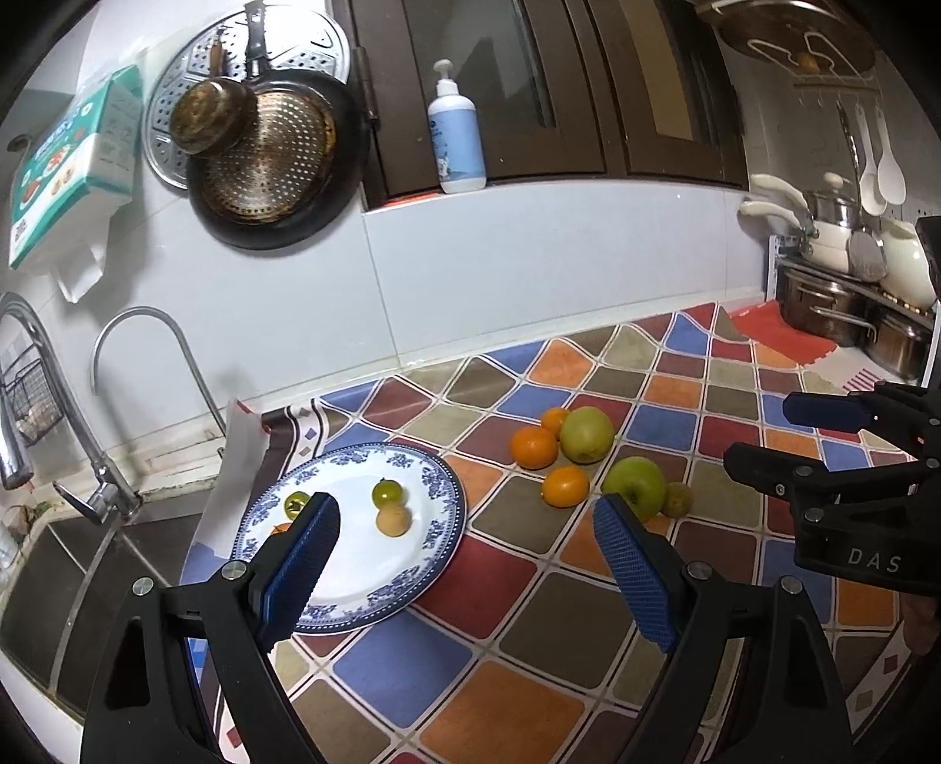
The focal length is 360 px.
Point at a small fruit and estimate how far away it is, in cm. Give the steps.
Pixel: (534, 449)
Edge pixels: (510, 447), (557, 447)
Size in pixels = 557 − 510 = 47 px
Physical size ≈ 4.2 cm
Distance from the camera = focal length × physical size / size in pixels = 360 × 4.2 / 47 = 32.2 cm
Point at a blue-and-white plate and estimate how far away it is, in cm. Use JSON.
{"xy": [374, 574], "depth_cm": 24.0}
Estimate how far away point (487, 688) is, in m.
0.16
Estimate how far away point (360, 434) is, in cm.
42.3
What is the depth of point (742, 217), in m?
0.46
